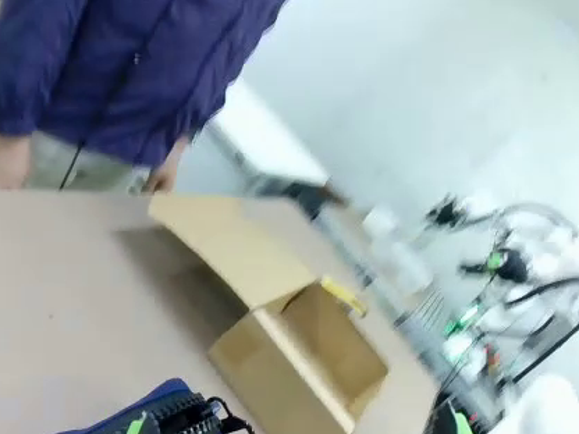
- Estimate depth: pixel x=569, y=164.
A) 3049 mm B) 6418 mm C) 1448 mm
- A
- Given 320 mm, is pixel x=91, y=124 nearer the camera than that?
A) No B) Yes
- A
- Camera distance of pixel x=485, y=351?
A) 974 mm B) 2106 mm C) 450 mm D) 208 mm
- B
